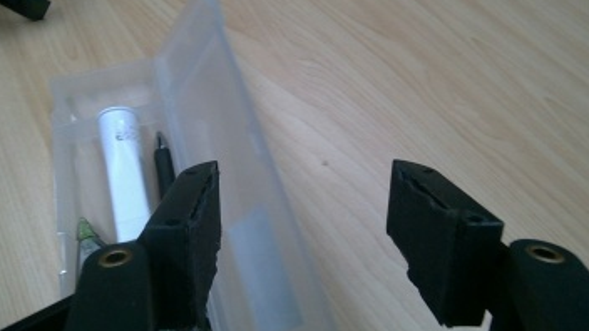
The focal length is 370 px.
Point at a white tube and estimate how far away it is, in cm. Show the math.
Pixel: (119, 141)
Edge pixels: (108, 176), (141, 171)
Span in pixels = sqrt((141 - 108)^2 + (176 - 171)^2) = 33 px
True span ≈ 1.9 cm
Depth = focal length * true span / span in pixels = 370 * 1.9 / 33 = 21.3 cm
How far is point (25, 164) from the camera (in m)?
0.236
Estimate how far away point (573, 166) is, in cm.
25.2
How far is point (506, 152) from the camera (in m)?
0.255
